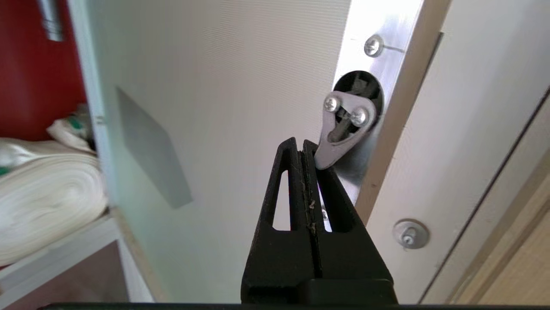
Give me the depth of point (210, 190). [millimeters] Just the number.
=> 390
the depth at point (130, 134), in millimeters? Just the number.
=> 542
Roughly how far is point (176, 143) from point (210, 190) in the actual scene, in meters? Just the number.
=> 0.092
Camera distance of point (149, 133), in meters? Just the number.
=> 0.480
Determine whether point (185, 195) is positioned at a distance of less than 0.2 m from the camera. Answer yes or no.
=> no
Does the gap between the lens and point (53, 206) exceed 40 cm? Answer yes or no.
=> yes
